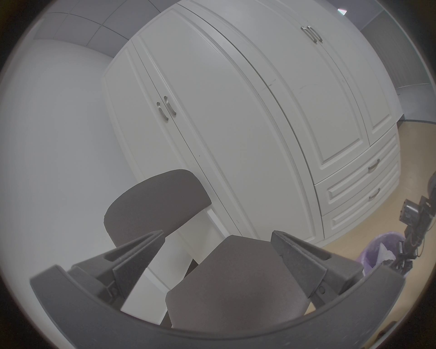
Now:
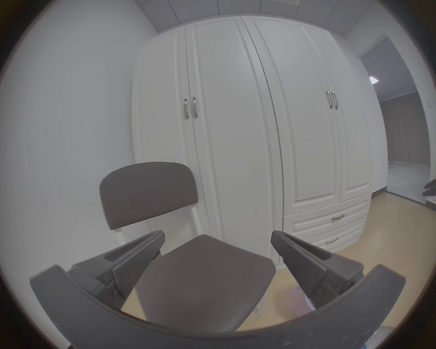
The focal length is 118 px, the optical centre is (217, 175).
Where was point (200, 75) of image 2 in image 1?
[162, 72]
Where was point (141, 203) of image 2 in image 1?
[148, 225]
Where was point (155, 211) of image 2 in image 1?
[166, 229]
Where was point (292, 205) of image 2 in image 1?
[320, 168]
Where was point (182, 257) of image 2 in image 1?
[210, 269]
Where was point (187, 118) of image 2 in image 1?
[166, 120]
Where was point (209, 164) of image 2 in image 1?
[208, 157]
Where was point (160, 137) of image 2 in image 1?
[151, 151]
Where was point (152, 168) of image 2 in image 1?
[148, 185]
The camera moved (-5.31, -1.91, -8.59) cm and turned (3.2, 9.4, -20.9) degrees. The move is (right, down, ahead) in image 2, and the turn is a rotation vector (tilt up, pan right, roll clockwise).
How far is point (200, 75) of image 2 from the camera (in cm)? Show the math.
Match in image 1: (162, 72)
Lens distortion: too large to triangulate
Depth ~ 50.3 cm
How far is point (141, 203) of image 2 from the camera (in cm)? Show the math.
Match in image 1: (148, 225)
Lens distortion: too large to triangulate
Depth ~ 36.4 cm
